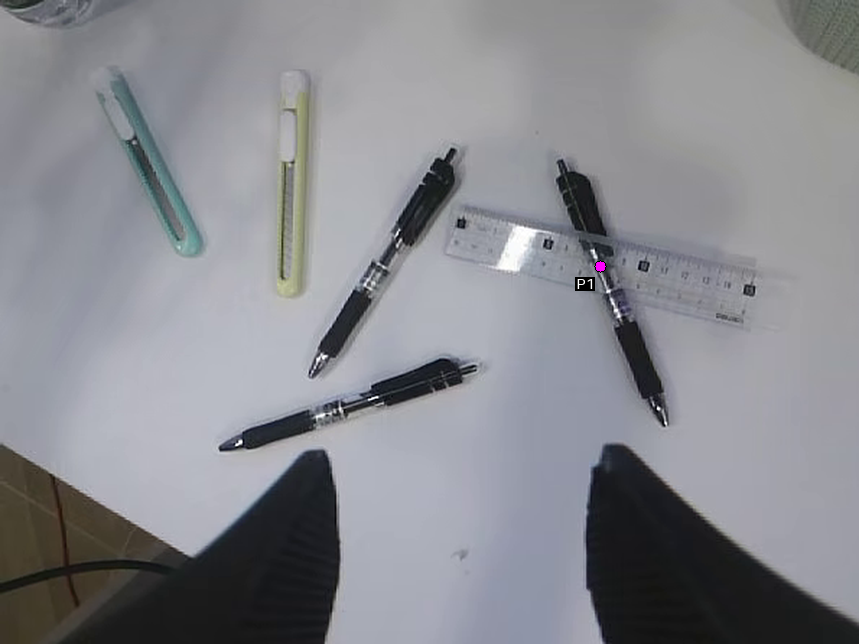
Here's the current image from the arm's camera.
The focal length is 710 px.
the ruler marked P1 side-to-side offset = 7.7 centimeters right
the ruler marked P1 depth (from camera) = 36.4 centimeters
